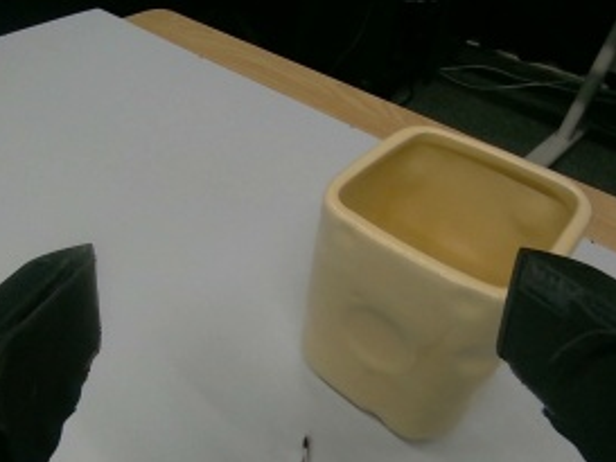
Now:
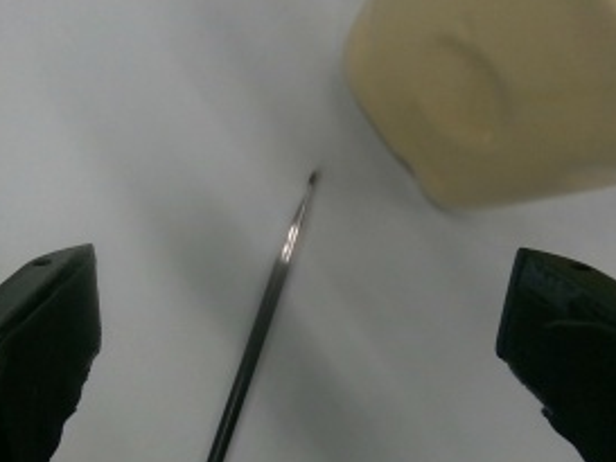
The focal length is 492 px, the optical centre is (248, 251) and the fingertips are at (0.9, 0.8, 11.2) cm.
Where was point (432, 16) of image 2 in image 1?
[339, 297]
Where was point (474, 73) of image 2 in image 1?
[378, 321]
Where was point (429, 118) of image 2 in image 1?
[366, 363]
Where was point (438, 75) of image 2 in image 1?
[358, 330]
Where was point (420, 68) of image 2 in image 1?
[347, 331]
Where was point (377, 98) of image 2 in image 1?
[333, 365]
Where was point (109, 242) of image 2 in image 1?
out of view
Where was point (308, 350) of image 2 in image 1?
out of view
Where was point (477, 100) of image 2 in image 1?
[384, 336]
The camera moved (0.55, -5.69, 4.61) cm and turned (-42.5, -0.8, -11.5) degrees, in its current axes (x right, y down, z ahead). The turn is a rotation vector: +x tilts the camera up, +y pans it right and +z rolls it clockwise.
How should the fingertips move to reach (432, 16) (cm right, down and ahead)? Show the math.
Same point in image 1: (339, 297)
Lens distortion: small
With the camera's turn undone = (339, 297) rotated by (42.5, 0.8, 11.5) degrees = (399, -93)
Disparity in y = -93 - 16 = -109 px
Pixels from centre = -93 - 251 = -344 px
Depth = (focal length × move down - pixels from centre × move ahead) / disparity = (492 × (-5.69) - (-344) × 4.61) / (-109) = (-2799.48 - (-1585.84)) / (-109) = -1213.64 / (-109) = 11.1 cm
Right of the camera = (x - centre x) × depth / focal length = (432 - 248) × 11.1 / 492 = 4.2 cm
Down from the camera = (y - centre y) × depth / focal length = (16 - 251) × 11.1 / 492 = -5.3 cm
Offset = (right, down, depth) - fingertips = (4.2, -5.3, 11.1) - (0.9, 0.8, 11.2) = (3.3, -6.1, -0.1) cm
Between the fingers? no
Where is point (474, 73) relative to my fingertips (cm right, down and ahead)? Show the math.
Same point in image 1: (378, 321)
Lens distortion: small
With the camera's turn undone = (378, 321) rotated by (42.5, 0.8, 11.5) degrees = (432, -49)
Disparity in y = -49 - 73 = -122 px
Pixels from centre = -49 - 251 = -300 px
Depth = (focal length × move down - pixels from centre × move ahead) / disparity = (492 × (-5.69) - (-300) × 4.61) / (-122) = (-2799.48 - (-1383)) / (-122) = -1416.48 / (-122) = 11.6 cm
Right of the camera = (x - centre x) × depth / focal length = (474 - 248) × 11.6 / 492 = 5.3 cm
Down from the camera = (y - centre y) × depth / focal length = (73 - 251) × 11.6 / 492 = -4.2 cm
Offset = (right, down, depth) - fingertips = (5.3, -4.2, 11.6) - (0.9, 0.8, 11.2) = (4.4, -5.0, 0.4) cm
Between the fingers? no
